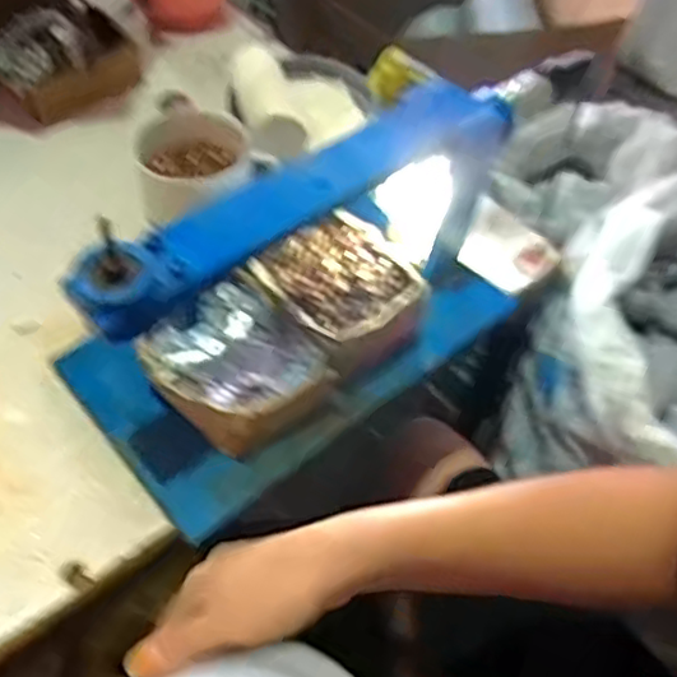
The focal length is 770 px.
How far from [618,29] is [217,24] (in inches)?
28.92

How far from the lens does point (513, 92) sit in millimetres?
667

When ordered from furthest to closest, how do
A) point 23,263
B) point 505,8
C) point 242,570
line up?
point 505,8
point 23,263
point 242,570

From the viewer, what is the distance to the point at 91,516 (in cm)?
55.9

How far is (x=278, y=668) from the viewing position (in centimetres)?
40.0

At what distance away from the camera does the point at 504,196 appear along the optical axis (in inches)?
40.21

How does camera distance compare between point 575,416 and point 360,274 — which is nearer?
point 360,274

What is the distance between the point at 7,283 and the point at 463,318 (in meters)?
0.41

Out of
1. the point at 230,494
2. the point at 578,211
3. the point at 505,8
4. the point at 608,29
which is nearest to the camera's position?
the point at 230,494

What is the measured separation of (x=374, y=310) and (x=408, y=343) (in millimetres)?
57

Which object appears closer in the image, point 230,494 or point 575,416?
point 230,494

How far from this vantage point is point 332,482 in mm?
853

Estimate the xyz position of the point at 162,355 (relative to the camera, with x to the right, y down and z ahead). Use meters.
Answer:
(-0.138, 0.012, 0.599)

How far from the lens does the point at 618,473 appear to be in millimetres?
459

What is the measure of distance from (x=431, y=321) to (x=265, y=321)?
0.15 meters

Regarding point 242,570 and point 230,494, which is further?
point 230,494

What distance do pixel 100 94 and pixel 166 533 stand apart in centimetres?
50.6

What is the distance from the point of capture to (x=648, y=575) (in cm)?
43.5

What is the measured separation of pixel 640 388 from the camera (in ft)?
2.14

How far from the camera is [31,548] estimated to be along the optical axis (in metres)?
0.54

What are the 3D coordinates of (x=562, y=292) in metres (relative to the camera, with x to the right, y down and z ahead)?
(0.232, -0.049, 0.816)

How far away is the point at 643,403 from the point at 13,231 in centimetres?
58.7

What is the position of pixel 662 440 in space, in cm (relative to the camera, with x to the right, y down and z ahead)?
(25.2, 7.8, 62.6)
